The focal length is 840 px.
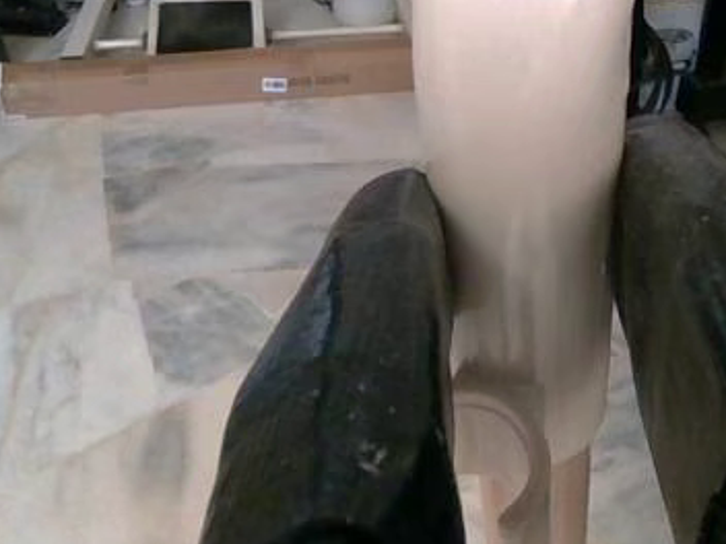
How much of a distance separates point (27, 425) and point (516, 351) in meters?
1.118

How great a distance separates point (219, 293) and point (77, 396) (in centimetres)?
24.6

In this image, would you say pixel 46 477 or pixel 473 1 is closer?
pixel 473 1

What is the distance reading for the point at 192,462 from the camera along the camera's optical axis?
1.049 m

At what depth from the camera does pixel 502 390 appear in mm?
95

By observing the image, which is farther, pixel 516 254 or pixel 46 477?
pixel 46 477

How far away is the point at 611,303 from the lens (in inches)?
3.85

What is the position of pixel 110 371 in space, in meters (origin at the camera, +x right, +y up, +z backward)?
(-0.334, -0.132, -1.170)

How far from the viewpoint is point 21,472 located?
1.055 metres

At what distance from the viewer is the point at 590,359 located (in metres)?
0.099

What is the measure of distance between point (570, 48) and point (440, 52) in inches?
0.49

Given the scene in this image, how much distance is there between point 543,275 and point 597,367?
0.063ft

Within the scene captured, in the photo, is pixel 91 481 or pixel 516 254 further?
pixel 91 481

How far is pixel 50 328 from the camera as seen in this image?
1238 millimetres

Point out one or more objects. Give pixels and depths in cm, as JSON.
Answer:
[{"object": "dustpan handle", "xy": [539, 40], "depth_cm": 7.4}]

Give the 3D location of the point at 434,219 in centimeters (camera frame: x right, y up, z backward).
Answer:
(0.8, 0.6, -8.7)

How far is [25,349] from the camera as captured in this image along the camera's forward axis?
1.209 meters

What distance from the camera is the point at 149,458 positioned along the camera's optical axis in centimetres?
105.8
